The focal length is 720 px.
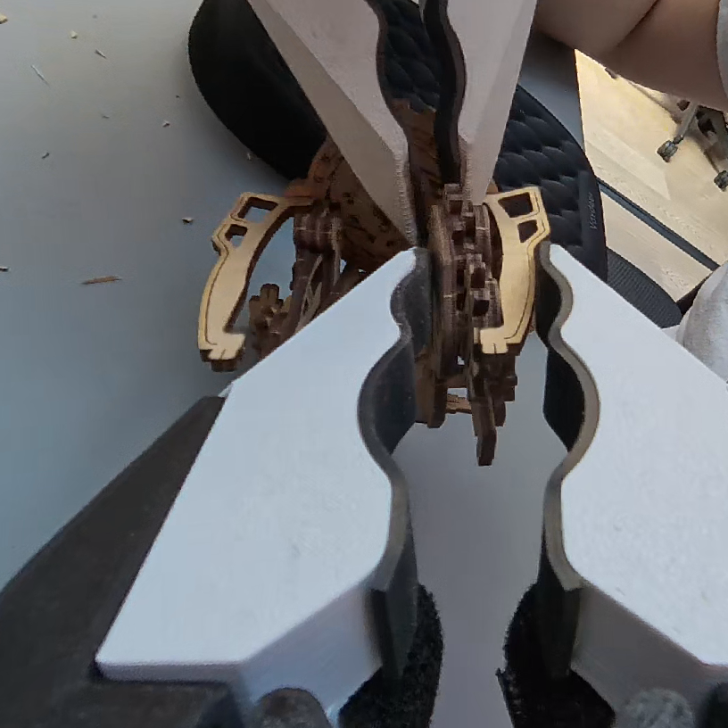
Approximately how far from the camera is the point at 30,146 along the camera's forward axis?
7.55 inches

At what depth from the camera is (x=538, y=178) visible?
0.950ft

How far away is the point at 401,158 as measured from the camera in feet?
0.49

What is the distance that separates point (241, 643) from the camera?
2.77 inches

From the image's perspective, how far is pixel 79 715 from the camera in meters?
0.07

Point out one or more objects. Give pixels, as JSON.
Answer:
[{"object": "black mesh chair", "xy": [273, 93]}, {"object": "wooden model", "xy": [264, 260]}]

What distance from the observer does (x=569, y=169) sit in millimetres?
310

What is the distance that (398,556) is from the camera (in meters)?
0.08

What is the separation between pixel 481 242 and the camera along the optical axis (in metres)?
0.14
